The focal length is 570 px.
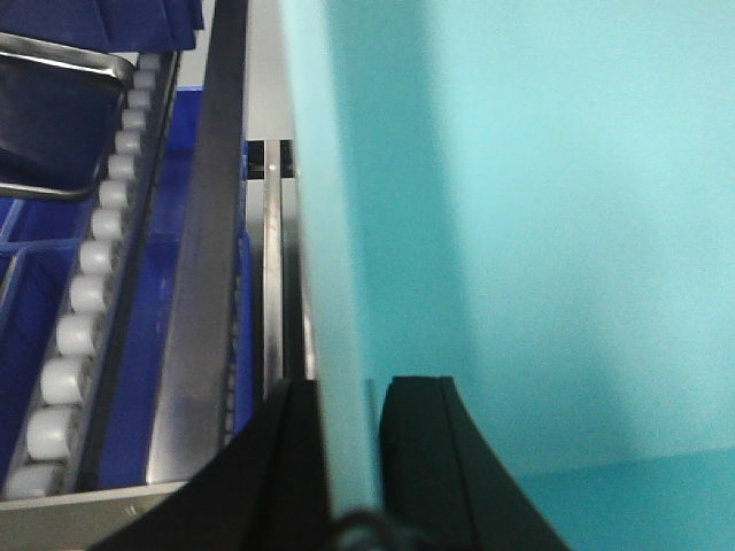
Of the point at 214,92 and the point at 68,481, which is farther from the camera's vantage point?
the point at 214,92

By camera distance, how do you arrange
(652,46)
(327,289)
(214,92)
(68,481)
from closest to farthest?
(327,289) → (652,46) → (68,481) → (214,92)

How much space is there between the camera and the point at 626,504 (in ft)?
0.683

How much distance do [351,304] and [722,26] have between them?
19.9cm

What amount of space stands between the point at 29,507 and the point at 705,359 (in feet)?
1.108

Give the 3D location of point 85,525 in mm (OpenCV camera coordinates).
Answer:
(-148, 153, 316)

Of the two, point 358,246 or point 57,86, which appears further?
point 57,86

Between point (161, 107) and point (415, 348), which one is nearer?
point (415, 348)

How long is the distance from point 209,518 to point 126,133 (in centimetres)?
54.3

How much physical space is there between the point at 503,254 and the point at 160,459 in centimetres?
22.3

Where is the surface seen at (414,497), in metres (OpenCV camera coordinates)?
(0.008, 0.033, 0.076)

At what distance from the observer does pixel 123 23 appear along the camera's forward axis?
0.604 m

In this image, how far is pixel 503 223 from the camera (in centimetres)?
21.4

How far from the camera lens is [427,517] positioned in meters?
0.072

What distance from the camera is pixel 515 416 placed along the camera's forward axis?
0.212m

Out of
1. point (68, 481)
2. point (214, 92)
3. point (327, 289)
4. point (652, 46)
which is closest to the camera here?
point (327, 289)

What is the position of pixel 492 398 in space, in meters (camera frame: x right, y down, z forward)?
(0.052, 0.056, 0.212)

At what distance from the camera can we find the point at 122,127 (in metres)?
0.559

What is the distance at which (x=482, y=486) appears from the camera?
0.078 m

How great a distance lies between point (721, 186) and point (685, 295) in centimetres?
4.3

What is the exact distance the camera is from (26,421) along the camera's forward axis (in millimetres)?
351

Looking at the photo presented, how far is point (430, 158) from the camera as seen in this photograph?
0.705ft

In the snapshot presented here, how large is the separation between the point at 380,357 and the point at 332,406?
0.135m
